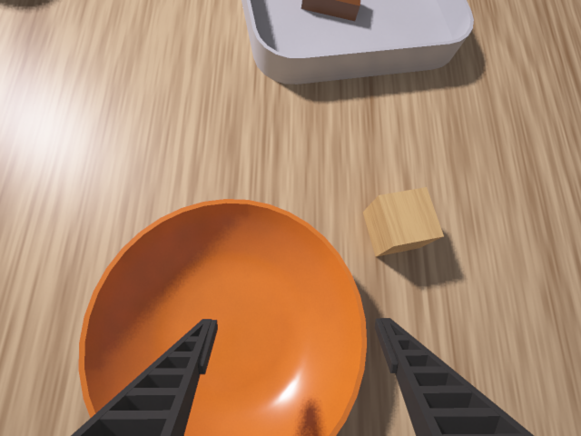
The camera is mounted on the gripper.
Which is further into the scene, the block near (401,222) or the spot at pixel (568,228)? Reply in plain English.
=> That's the spot at pixel (568,228).
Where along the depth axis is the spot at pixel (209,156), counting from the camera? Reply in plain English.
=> That's 26.3 cm.
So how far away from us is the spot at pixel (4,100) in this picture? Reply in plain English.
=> It's 26.2 cm away.
